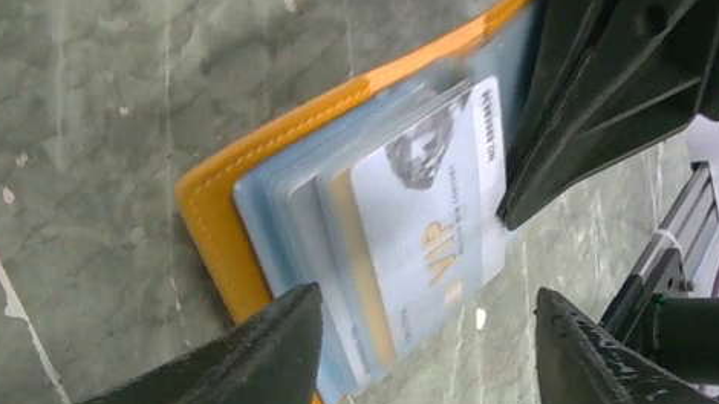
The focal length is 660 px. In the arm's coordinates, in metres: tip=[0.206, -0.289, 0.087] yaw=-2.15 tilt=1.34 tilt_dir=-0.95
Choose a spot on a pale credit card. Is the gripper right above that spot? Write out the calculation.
Pale credit card: pixel (426, 179)
Going straight down, the gripper lands at: (214, 314)
Error right in the picture: about 0.021 m
Error up in the picture: about 0.037 m
Picture right, in the arm's axes = (cos(yaw), sin(yaw)) = (cos(-2.15), sin(-2.15)) = (-0.547, -0.837)
Picture up, in the arm's axes = (-sin(yaw), cos(yaw)) = (0.837, -0.547)
Move = error right * picture right + error up * picture up = 0.021 * (-0.547, -0.837) + 0.037 * (0.837, -0.547) = (0.019, -0.038) m
New position = tip + move = (0.206, -0.289) + (0.019, -0.038) = (0.225, -0.327) m
Distance to move = sqrt(0.019^2 + (-0.038)^2) = 0.042 m
Lined up (within 0.02 m)? 0.042 >= 0.02, so no
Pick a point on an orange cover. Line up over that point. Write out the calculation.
Orange cover: pixel (210, 213)
Going straight down, the gripper lands at: (214, 314)
Error right in the picture: about -0.028 m
Error up in the picture: about 0.020 m
Picture right, in the arm's axes = (cos(yaw), sin(yaw)) = (cos(-2.15), sin(-2.15)) = (-0.547, -0.837)
Picture up, in the arm's axes = (-sin(yaw), cos(yaw)) = (0.837, -0.547)
Move = error right * picture right + error up * picture up = -0.028 * (-0.547, -0.837) + 0.020 * (0.837, -0.547) = (0.032, 0.012) m
New position = tip + move = (0.206, -0.289) + (0.032, 0.012) = (0.238, -0.277) m
Distance to move = sqrt(0.032^2 + 0.012^2) = 0.034 m
Lined up before moving (within 0.02 m)? 0.034 >= 0.02, so no
